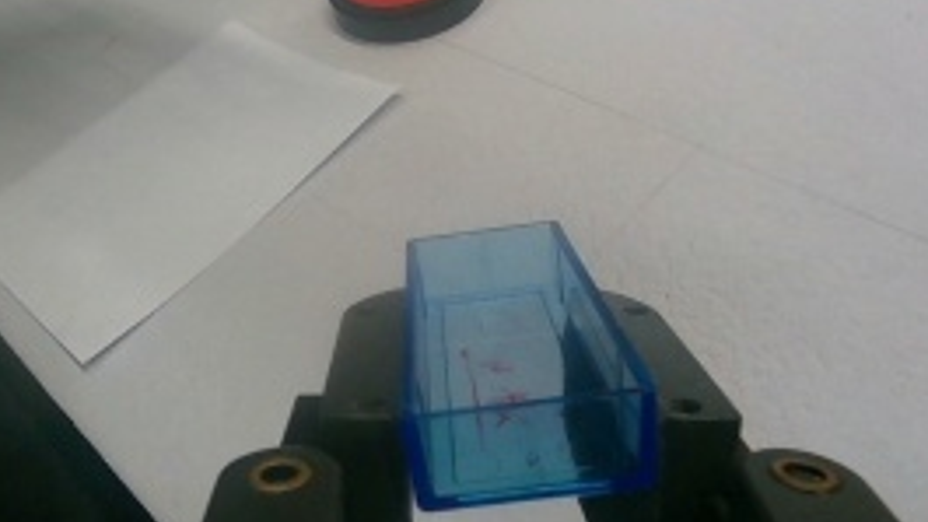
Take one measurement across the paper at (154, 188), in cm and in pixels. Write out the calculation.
True size: about 14.6 cm
Edge pixels: (23, 296), (310, 61)
Size in the image = sqrt((310 - 23)^2 + (296 - 61)^2) = 371 px
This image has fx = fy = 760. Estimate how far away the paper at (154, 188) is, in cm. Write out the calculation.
Depth = focal length * true size / size in the image = 760 * 14.6 / 371 = 29.9 cm
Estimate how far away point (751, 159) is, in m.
0.244
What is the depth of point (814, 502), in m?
0.067
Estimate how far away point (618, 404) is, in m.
0.076
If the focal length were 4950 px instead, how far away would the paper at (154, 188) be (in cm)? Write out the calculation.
Depth = focal length * true size / size in the image = 4950 * 14.6 / 371 = 194.8 cm
